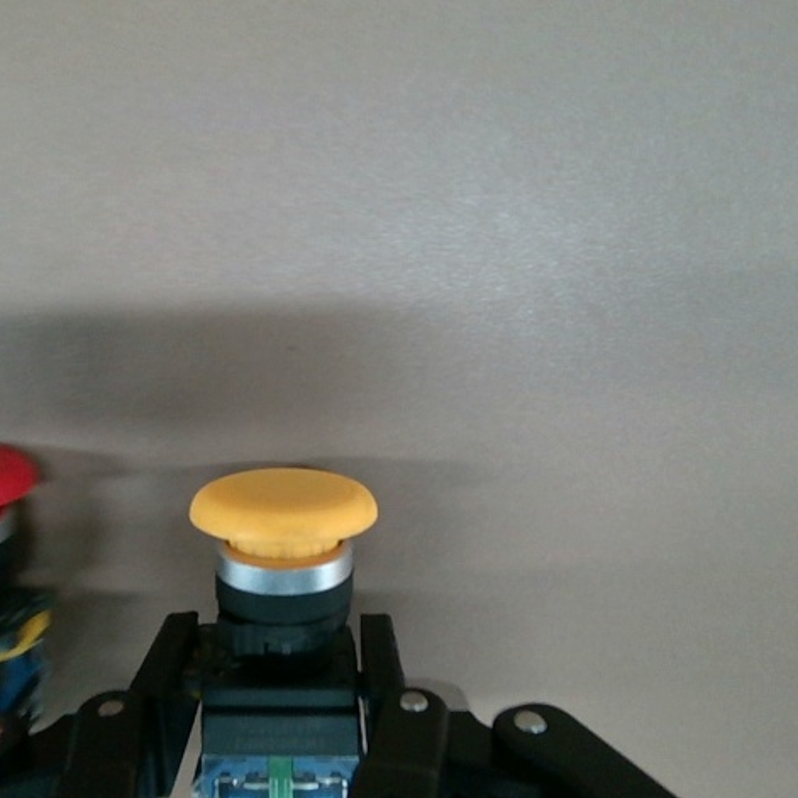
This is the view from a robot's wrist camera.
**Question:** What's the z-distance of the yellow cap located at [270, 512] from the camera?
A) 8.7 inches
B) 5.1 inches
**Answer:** B) 5.1 inches

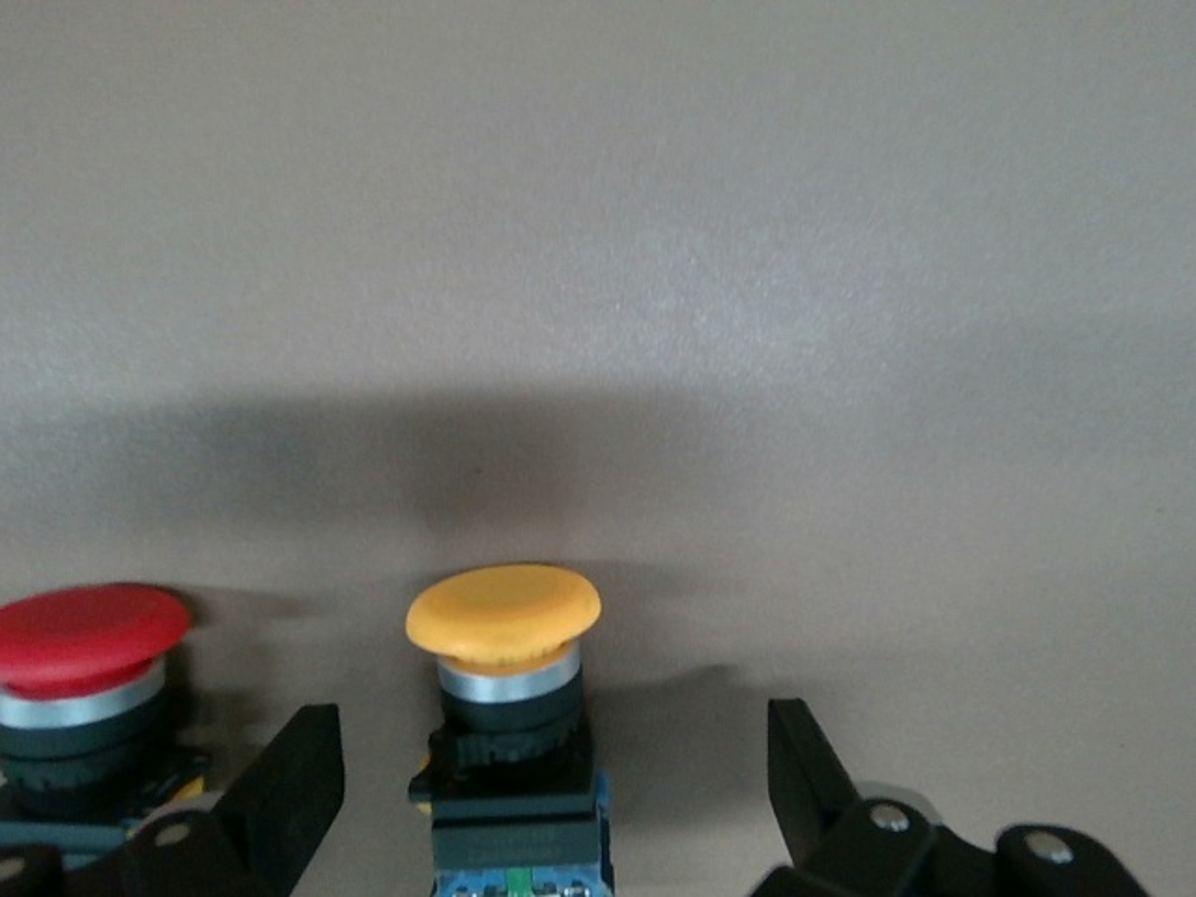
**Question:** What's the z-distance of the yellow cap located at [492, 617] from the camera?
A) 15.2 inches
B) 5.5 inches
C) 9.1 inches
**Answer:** B) 5.5 inches

